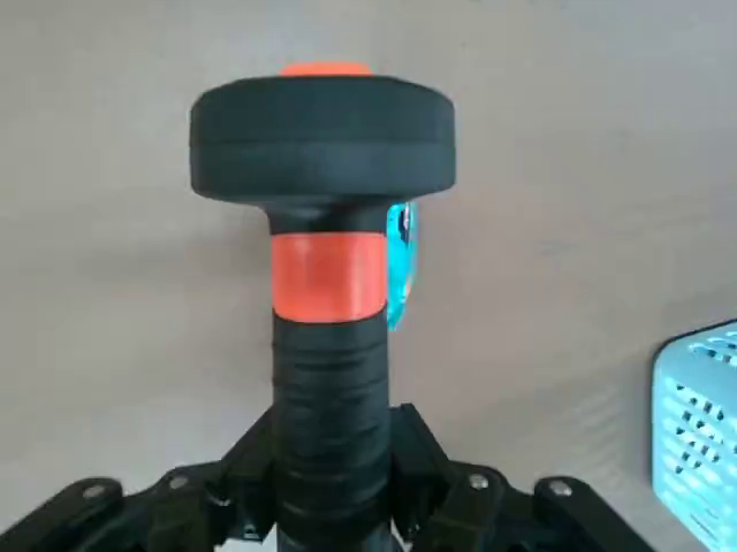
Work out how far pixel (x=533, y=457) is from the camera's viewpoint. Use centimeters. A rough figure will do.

38

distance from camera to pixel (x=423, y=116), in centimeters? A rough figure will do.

8

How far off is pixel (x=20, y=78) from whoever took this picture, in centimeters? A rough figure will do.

24

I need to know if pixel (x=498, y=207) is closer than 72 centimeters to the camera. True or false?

true

